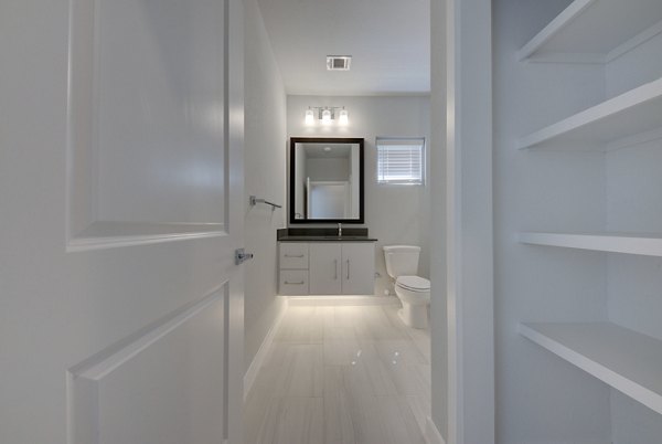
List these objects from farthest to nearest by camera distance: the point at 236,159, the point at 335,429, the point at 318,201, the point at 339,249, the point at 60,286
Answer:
1. the point at 318,201
2. the point at 339,249
3. the point at 335,429
4. the point at 236,159
5. the point at 60,286

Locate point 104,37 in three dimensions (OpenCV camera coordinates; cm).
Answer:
(-35, -28, 44)

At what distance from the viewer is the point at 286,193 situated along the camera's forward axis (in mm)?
3256

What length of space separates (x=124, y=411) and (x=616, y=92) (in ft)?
5.46

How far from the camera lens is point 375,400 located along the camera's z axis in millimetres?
1575

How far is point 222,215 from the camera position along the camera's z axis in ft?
2.91

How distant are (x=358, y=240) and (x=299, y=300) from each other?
1.05 meters

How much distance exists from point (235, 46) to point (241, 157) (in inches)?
14.4

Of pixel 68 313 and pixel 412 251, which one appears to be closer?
pixel 68 313

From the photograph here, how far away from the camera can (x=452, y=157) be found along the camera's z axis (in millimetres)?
976

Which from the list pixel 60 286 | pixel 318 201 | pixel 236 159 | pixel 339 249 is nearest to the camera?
pixel 60 286

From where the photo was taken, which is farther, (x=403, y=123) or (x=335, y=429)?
(x=403, y=123)

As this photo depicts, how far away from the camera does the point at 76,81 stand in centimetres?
39

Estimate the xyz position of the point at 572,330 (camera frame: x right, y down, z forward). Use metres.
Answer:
(0.84, 0.38, 0.99)

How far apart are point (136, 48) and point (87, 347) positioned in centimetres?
49

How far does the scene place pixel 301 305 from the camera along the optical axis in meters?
3.25

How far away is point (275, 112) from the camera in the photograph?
2.65 meters

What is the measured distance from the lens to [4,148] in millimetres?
304

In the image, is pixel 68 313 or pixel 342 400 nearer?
pixel 68 313

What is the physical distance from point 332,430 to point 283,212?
2.12 metres

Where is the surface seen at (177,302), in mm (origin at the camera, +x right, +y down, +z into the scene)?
(-336, 174, 622)

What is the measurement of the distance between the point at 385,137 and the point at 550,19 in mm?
2271

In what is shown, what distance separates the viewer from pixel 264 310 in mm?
2215
